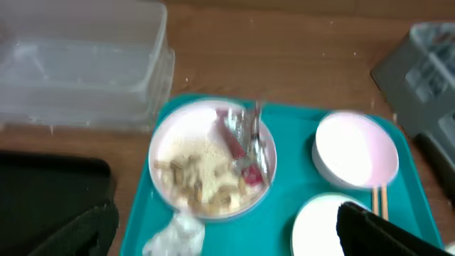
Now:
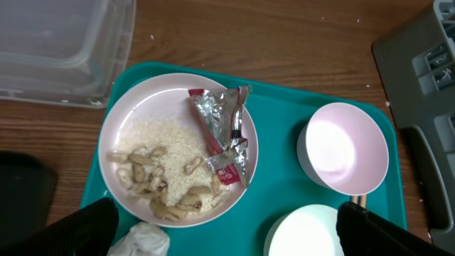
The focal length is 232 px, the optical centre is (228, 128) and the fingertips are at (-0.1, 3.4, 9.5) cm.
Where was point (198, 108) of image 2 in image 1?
[225, 123]
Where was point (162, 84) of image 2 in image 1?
[196, 108]
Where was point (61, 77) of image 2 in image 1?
[127, 102]
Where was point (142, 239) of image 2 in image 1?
[182, 221]
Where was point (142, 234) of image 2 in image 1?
[182, 218]
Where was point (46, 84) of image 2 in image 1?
[114, 112]
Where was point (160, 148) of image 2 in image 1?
[195, 157]
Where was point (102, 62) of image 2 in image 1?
[151, 97]
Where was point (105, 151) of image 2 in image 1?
[153, 160]
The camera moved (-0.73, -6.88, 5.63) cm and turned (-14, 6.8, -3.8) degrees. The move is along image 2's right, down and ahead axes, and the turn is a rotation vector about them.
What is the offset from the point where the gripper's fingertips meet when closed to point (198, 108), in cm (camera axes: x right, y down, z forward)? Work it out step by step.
Same point in image 1: (225, 123)
Lens distortion: small
With the camera's turn undone = (225, 123) rotated by (14, -6.8, 3.8) degrees = (199, 63)
Parallax in y = 63 - 108 = -45 px
Pixels from centre = 63 - 128 = -65 px
Depth = (focal length × move down - pixels from centre × move ahead) / parallax = (232 × (-6.88) - (-65) × 5.63) / (-45) = (-1596.16 - (-365.95)) / (-45) = -1230.21 / (-45) = 27.3 cm
Right of the camera = (x - centre x) × depth / focal length = (198 - 228) × 27.3 / 232 = -3.5 cm
Down from the camera = (y - centre y) × depth / focal length = (108 - 128) × 27.3 / 232 = -2.4 cm
Offset = (right, down, depth) - fingertips = (-3.5, -2.4, 27.3) - (-0.1, 3.4, 9.5) = (-3.4, -5.8, 17.8) cm
Between the fingers? no
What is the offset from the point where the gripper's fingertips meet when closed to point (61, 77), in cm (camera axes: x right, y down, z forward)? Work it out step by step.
Same point in image 1: (127, 102)
Lens distortion: small
With the camera's turn undone = (127, 102) rotated by (14, -6.8, 3.8) degrees = (88, 29)
Parallax in y = 29 - 77 = -48 px
Pixels from centre = 29 - 128 = -99 px
Depth = (focal length × move down - pixels from centre × move ahead) / parallax = (232 × (-6.88) - (-99) × 5.63) / (-48) = (-1596.16 - (-557.37)) / (-48) = -1038.79 / (-48) = 21.6 cm
Right of the camera ≈ -15.7 cm
Down from the camera ≈ -4.9 cm
Offset = (right, down, depth) - fingertips = (-15.7, -4.9, 21.6) - (-0.1, 3.4, 9.5) = (-15.6, -8.3, 12.1) cm
Between the fingers? no
